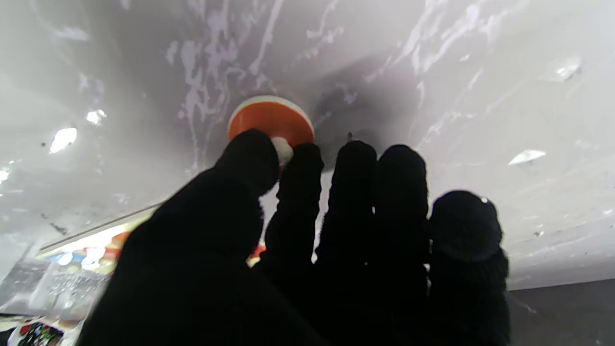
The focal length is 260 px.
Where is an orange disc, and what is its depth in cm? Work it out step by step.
Pixel: (267, 113)
Edges: (231, 115), (311, 124)
Span in pixels = sqrt((311 - 231)^2 + (124 - 115)^2) = 81 px
Real span ≈ 3.3 cm
Distance = focal length * real span / span in pixels = 260 * 3.3 / 81 = 10.6 cm
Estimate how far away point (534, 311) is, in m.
0.407
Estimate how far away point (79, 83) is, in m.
0.100
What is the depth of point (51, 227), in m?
0.211
